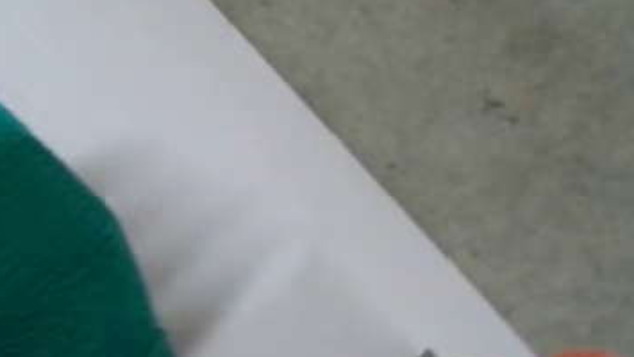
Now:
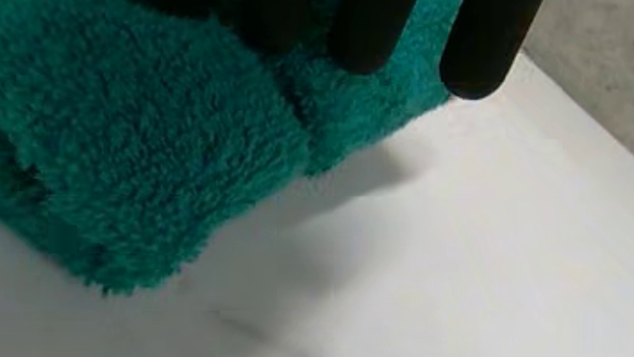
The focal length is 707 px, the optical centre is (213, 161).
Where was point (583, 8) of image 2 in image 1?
out of view
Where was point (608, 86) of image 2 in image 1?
out of view
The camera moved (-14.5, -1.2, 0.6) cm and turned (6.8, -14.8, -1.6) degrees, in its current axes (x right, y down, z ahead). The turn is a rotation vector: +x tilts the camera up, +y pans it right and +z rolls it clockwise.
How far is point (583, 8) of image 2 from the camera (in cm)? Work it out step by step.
Same point in image 1: out of view, so can't triangulate
Depth ≈ 56.6 cm
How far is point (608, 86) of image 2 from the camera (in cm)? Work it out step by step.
Same point in image 1: out of view, so can't triangulate
Depth ≈ 56.4 cm
